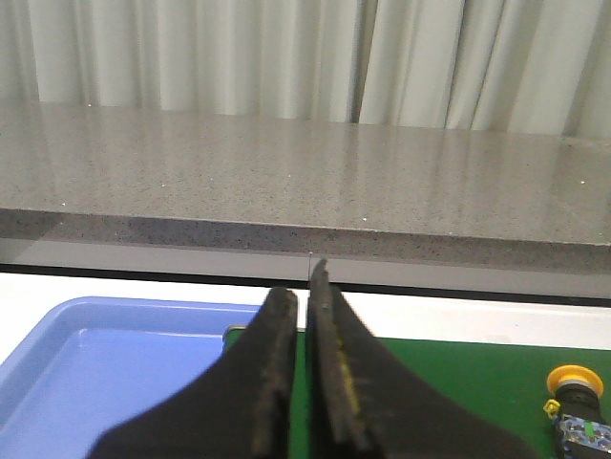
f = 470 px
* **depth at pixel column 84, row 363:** 47.9 cm
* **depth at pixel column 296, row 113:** 116.4 cm
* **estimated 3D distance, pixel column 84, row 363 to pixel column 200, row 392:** 47.7 cm
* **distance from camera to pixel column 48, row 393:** 44.2 cm
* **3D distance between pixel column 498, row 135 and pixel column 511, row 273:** 62.5 cm
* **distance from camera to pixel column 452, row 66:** 110.4 cm
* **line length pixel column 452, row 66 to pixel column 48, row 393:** 101.8 cm
